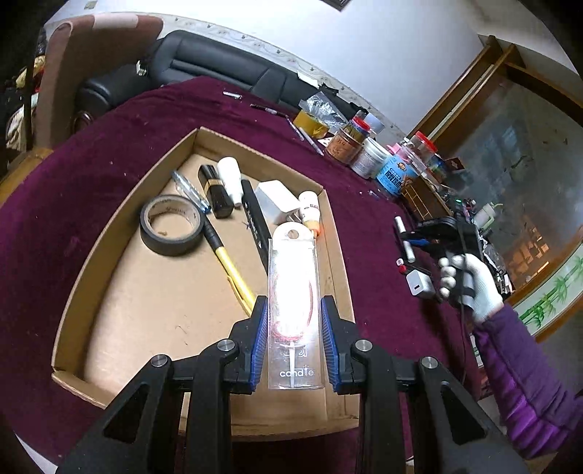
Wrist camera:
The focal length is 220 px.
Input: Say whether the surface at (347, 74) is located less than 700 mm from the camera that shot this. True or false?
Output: false
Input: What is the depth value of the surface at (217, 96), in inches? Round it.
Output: 17 in
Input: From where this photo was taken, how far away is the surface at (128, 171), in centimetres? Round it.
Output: 18 cm
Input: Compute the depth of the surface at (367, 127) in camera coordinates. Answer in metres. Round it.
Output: 0.51 m
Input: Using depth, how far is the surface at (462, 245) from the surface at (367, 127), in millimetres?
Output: 391 mm
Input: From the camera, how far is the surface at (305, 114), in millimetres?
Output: 571 mm
